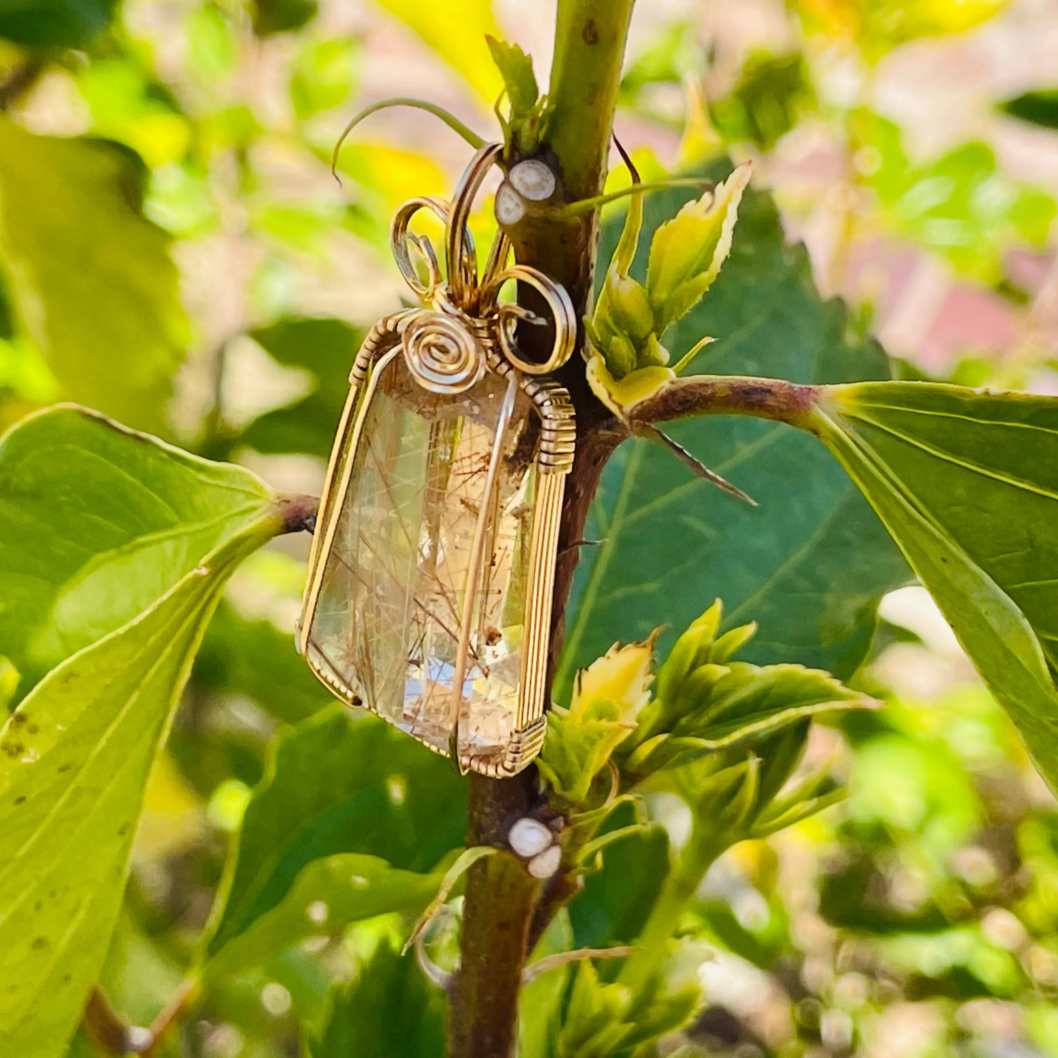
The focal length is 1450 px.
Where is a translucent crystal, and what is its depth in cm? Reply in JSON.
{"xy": [431, 562], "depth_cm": 9.8}
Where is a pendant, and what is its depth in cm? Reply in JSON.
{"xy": [446, 503], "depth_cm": 9.6}
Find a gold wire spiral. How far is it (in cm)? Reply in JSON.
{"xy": [442, 352], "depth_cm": 9.1}
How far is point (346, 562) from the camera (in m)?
0.098
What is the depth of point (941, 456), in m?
0.085
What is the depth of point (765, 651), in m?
0.126
